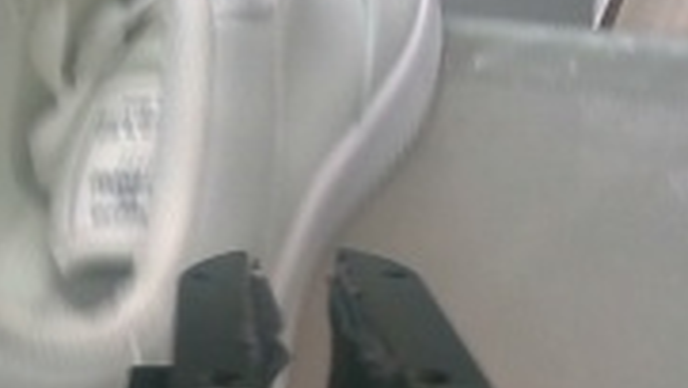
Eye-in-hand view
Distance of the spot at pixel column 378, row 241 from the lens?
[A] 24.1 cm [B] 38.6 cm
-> [A]
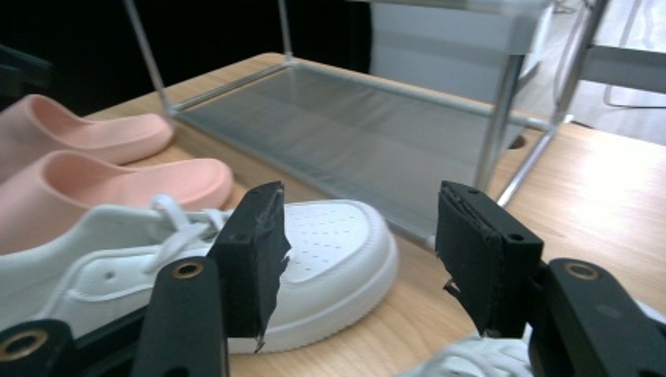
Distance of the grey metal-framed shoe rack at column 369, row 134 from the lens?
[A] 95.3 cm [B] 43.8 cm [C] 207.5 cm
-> [B]
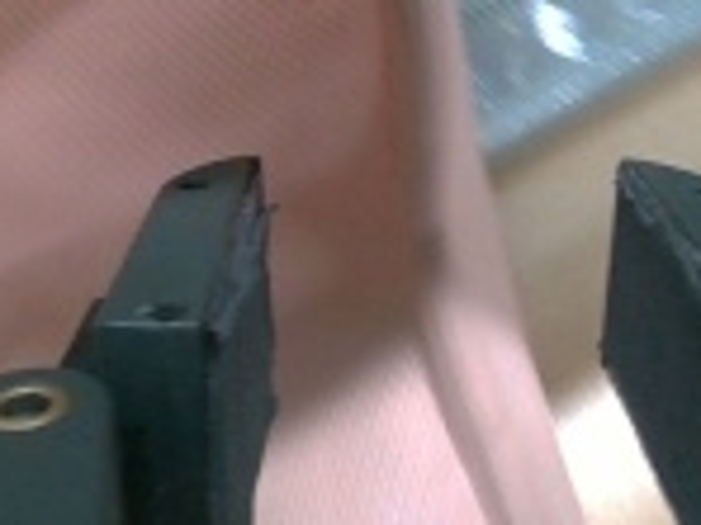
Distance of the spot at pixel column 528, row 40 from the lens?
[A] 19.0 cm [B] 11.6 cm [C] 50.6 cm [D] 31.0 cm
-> [A]
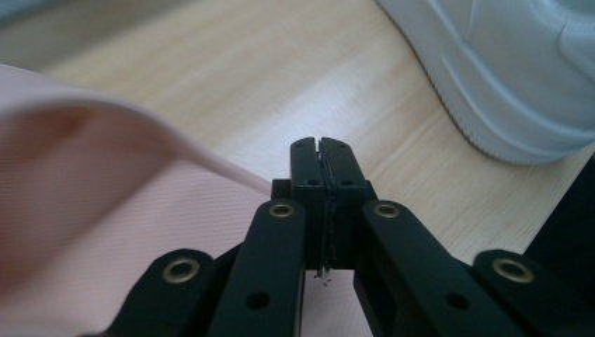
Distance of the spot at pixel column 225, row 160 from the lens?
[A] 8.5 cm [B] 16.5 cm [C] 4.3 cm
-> [B]
